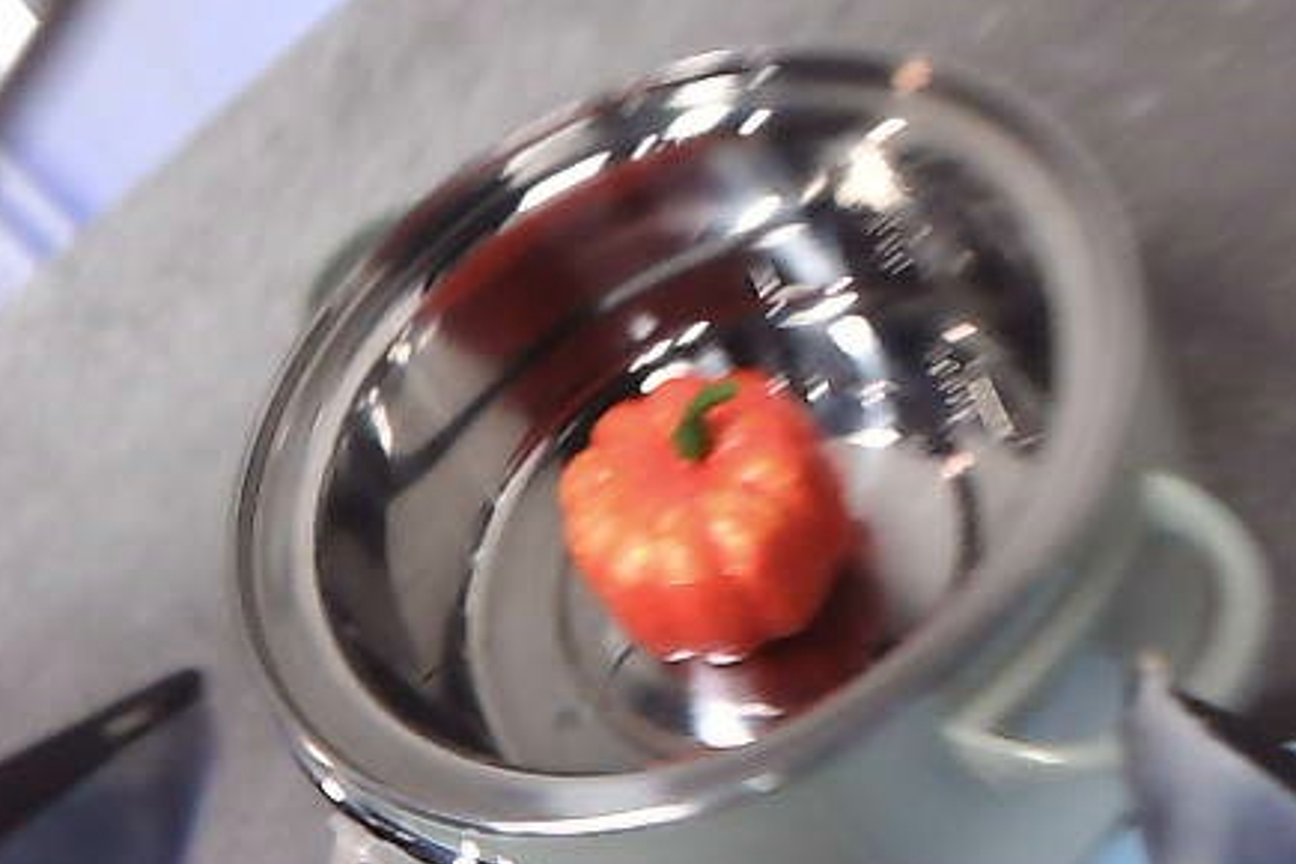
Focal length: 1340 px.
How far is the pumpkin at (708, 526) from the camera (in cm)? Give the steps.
Actual size ≈ 7.8 cm
Opposite edges: (644, 397), (769, 647)
Size in pixels = √((769 − 644)² + (647 − 397)²) = 280 px
Distance from the camera = focal length × actual size ÷ size in pixels = 1340 × 7.8 ÷ 280 = 37.3 cm
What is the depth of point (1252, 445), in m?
0.408
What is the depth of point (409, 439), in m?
0.408
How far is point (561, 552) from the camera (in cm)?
43.1
